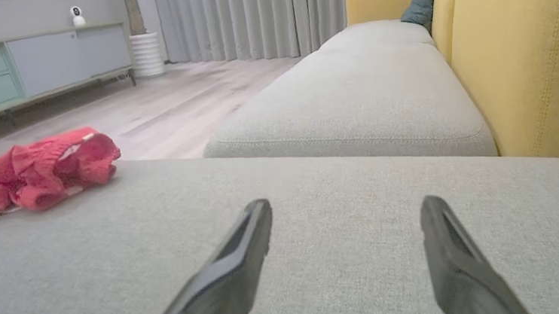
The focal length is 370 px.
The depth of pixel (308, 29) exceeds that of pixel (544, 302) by 361 cm.
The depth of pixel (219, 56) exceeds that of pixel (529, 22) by 370 cm.
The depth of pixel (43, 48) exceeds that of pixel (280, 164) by 203 cm.
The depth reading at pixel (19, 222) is 43 cm.
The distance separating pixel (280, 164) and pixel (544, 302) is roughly 33 cm.
